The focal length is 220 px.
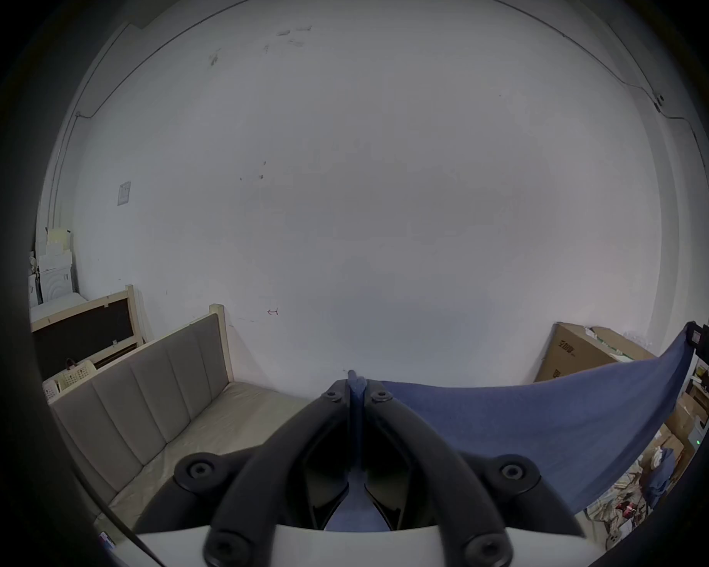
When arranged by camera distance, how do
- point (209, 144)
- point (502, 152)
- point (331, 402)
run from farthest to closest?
1. point (209, 144)
2. point (502, 152)
3. point (331, 402)

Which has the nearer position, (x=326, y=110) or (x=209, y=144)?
(x=326, y=110)

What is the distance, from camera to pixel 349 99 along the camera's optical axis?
2.146 feet

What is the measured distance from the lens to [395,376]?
83.5 centimetres

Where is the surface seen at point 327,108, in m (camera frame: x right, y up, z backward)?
(-0.109, 0.683, -0.671)

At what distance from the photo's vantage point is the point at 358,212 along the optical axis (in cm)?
74.0

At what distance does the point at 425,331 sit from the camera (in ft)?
2.582

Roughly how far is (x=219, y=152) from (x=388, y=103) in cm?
75.1

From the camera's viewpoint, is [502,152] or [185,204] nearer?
[502,152]

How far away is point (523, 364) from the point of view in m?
0.759

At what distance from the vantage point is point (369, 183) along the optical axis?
71.5 centimetres

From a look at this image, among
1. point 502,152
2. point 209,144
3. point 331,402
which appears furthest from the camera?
point 209,144

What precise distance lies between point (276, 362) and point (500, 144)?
4.283 ft

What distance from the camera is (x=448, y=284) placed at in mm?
744

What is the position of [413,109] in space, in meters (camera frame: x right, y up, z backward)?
(0.217, 0.657, -0.634)

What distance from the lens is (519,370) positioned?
0.766 metres

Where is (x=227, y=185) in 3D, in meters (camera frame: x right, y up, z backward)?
(-0.546, 0.423, -0.776)

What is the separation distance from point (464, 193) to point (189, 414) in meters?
1.342

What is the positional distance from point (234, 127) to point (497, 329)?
1.429 meters

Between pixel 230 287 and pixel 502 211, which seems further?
pixel 230 287

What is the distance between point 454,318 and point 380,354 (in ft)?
1.053

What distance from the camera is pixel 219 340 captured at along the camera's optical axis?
84.3 cm

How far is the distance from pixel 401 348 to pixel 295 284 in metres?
0.479
